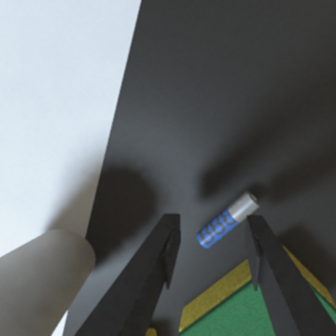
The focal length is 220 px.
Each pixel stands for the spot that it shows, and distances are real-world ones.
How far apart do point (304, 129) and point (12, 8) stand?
0.650 ft

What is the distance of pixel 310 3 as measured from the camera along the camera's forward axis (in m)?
0.111

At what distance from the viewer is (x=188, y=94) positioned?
0.143 meters

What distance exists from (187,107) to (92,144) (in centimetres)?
7.3

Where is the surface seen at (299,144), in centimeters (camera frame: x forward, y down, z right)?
(13.2, -1.6, 8.9)

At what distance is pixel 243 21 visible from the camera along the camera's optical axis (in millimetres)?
124

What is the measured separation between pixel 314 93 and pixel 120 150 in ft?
0.449

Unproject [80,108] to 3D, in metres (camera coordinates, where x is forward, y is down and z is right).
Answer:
(0.164, -0.040, -0.056)

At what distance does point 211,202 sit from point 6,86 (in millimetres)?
160

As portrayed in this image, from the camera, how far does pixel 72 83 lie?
6.33 inches

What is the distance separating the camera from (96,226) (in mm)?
188

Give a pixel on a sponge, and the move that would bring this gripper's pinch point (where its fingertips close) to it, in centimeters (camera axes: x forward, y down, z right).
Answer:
(241, 306), offset (1.1, 5.9, 2.3)

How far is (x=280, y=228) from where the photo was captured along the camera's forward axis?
151mm

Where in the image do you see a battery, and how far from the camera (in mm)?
(228, 219), 145 mm

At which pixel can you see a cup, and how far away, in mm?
(12, 291), 135 mm

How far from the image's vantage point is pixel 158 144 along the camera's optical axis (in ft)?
0.516

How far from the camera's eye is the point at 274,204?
0.483 ft
